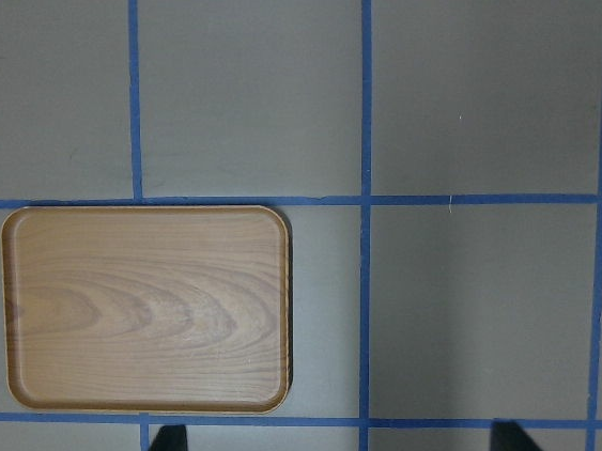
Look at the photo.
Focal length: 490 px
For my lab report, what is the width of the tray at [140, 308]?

~12 inches

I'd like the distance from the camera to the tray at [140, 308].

~21 inches

